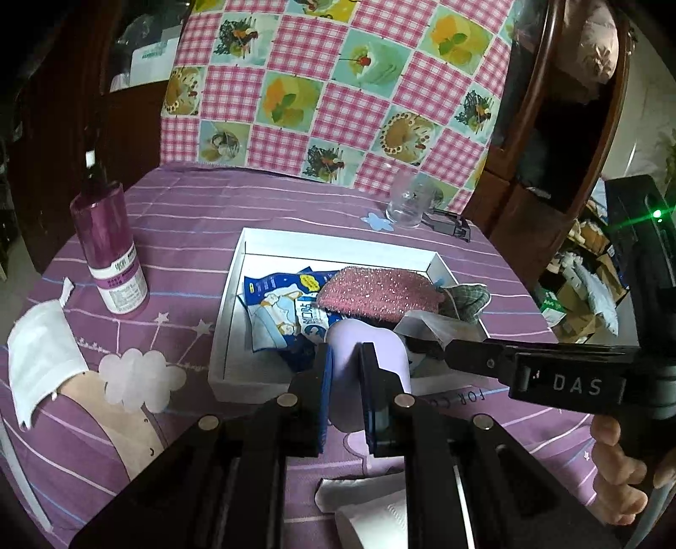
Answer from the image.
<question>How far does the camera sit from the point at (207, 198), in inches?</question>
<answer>16.0</answer>
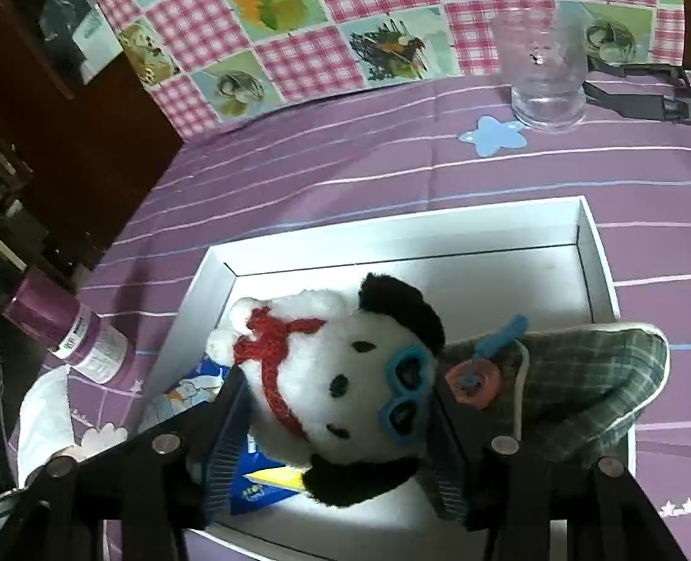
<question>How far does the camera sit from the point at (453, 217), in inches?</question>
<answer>8.4</answer>
